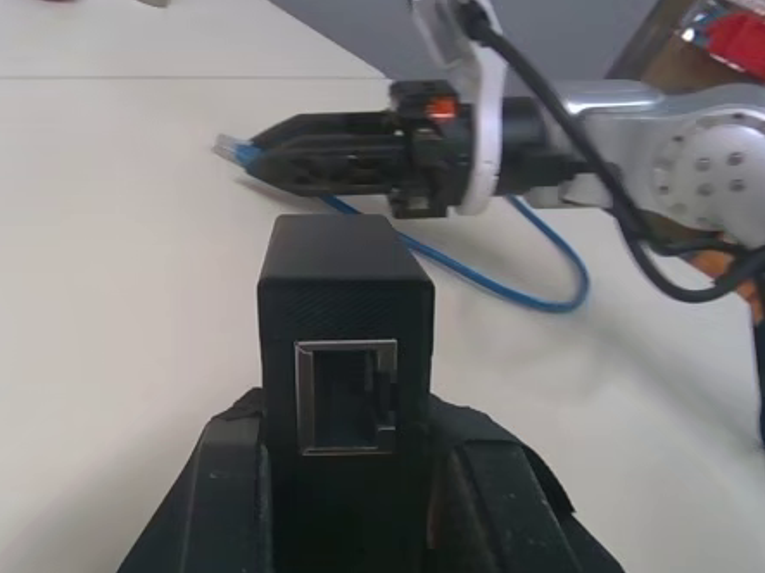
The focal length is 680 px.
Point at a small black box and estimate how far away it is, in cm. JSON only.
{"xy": [344, 295], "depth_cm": 7.7}
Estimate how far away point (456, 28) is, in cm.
27.3
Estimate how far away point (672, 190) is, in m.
0.297
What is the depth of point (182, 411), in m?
0.198
